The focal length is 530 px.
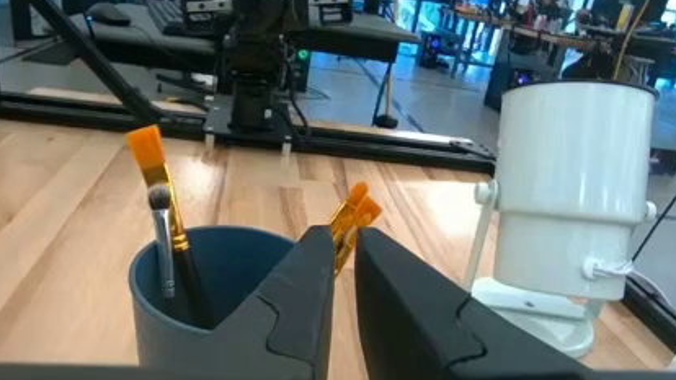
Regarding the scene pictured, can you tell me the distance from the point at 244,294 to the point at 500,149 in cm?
24.4

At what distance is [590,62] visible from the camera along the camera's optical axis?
14.959ft

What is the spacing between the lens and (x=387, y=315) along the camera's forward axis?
8.3 centimetres

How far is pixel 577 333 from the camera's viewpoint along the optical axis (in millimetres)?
422

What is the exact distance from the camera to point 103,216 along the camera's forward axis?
1.615ft

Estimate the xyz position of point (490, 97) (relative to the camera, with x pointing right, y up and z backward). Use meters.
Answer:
(1.507, 0.924, -5.362)

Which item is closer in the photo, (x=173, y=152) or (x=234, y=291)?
(x=234, y=291)

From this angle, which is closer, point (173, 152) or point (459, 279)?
point (459, 279)

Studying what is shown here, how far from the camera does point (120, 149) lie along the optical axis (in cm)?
65.9

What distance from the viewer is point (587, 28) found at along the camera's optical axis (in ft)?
14.791

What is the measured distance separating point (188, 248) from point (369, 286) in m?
0.162

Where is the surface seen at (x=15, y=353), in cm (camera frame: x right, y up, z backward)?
(-20.2, -10.3, -31.4)

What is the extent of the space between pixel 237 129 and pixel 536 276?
0.474m

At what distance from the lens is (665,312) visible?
477 mm

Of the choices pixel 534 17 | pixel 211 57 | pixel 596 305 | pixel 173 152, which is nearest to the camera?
pixel 596 305

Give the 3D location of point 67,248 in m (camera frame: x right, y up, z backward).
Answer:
(-0.230, -0.050, -0.432)

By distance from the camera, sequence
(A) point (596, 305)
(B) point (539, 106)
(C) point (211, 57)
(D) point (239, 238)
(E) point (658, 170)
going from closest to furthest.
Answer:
(D) point (239, 238) < (B) point (539, 106) < (A) point (596, 305) < (C) point (211, 57) < (E) point (658, 170)

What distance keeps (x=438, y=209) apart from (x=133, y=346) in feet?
1.359

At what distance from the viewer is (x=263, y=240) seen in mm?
261

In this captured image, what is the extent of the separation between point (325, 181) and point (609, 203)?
14.29 inches

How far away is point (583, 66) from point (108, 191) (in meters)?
4.829

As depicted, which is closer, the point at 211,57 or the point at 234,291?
the point at 234,291

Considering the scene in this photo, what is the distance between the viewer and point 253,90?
728 millimetres
